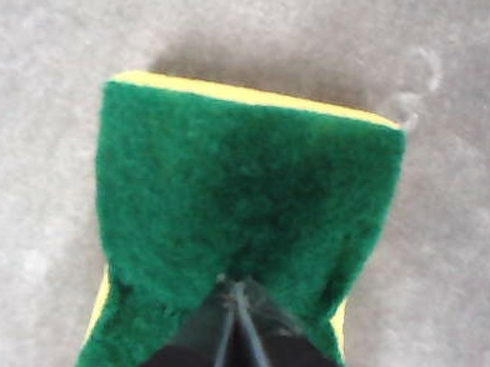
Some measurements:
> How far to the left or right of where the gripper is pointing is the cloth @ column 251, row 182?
Right: 0.4 cm.
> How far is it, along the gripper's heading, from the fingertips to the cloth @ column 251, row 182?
Roughly 0.8 cm.
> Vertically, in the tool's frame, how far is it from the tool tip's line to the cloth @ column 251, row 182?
Up: 2.6 cm.
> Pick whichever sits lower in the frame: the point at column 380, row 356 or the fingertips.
The point at column 380, row 356.
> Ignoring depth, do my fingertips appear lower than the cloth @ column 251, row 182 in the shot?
Yes.
